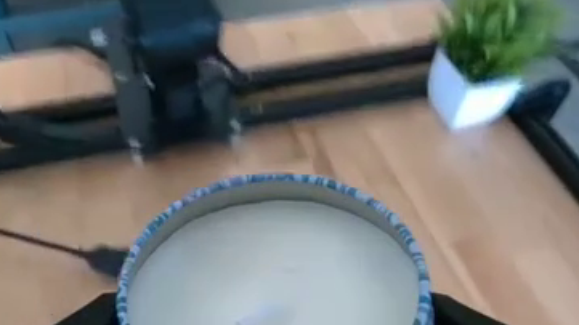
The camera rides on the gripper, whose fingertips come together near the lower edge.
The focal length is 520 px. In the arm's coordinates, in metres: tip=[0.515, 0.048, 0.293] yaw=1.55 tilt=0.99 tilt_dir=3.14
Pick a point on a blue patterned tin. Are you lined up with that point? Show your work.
Blue patterned tin: at (273, 320)
Going straight down, the gripper lands at: (280, 316)
Error right in the picture ≈ -0.003 m
Error up in the picture ≈ -0.006 m
Picture right, in the arm's axes = (cos(yaw), sin(yaw)) = (cos(1.55), sin(1.55)) = (0.021, 1.000)
Picture up, in the arm's axes = (-sin(yaw), cos(yaw)) = (-1.000, 0.021)
Move = error right * picture right + error up * picture up = -0.003 * (0.021, 1.000) + (-0.006) * (-1.000, 0.021) = (0.006, -0.003) m
New position = tip + move = (0.515, 0.048) + (0.006, -0.003) = (0.521, 0.045) m
Length of the move = sqrt(0.006^2 + (-0.003)^2) = 0.007 m
Lined up (within 0.02 m)? 0.007 < 0.02, so yes
